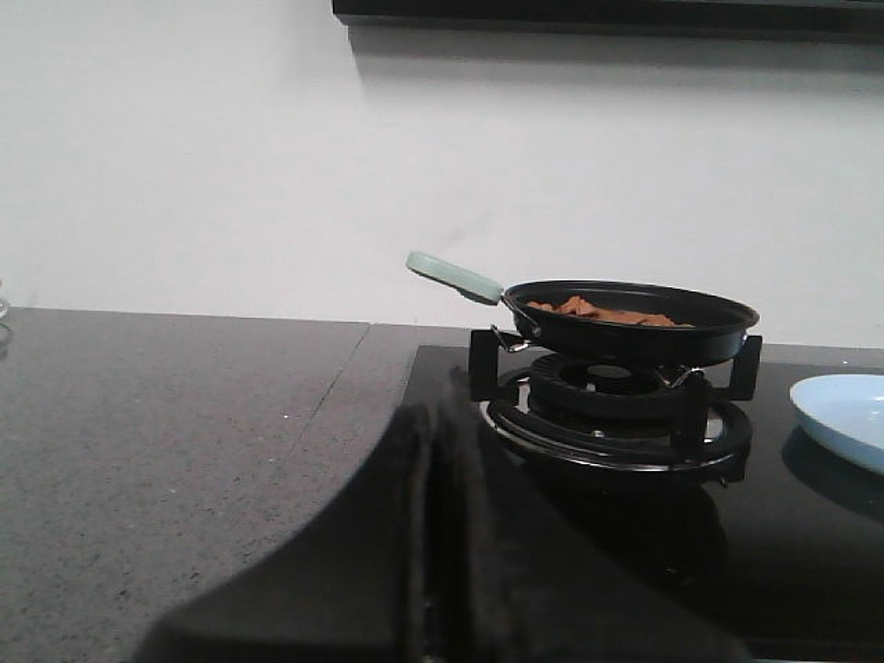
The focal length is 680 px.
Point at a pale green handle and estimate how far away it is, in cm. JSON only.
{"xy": [455, 276], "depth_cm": 40.2}
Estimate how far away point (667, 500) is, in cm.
36.8
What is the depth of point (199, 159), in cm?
72.9
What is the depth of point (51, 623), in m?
0.264
